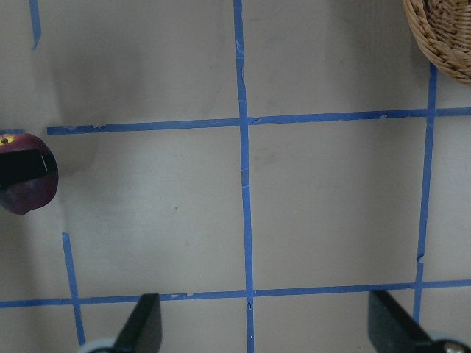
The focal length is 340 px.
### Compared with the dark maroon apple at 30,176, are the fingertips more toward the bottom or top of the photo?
bottom

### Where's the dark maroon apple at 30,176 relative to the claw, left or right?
left

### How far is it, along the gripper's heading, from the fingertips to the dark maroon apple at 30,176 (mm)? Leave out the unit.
155

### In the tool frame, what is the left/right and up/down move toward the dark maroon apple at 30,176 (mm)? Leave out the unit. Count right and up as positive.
[-200, 41]

